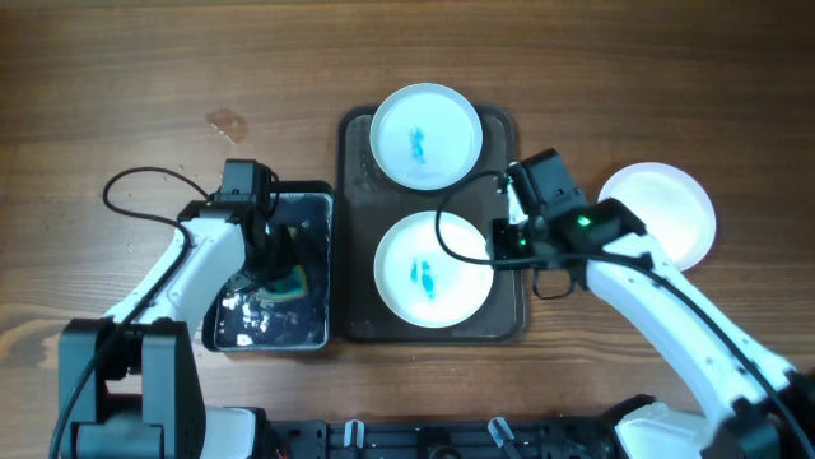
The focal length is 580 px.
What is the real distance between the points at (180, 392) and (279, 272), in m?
0.366
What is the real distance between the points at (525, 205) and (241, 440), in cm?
41.3
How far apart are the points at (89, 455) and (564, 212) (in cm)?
48.0
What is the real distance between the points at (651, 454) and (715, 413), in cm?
20.6
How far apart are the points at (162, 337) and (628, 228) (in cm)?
41.4
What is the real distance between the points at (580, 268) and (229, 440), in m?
0.410
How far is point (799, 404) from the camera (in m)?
0.450
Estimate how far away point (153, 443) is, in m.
0.437
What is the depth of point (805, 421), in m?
0.451
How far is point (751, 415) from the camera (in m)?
0.410
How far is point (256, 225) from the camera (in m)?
0.652
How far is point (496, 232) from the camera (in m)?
0.723
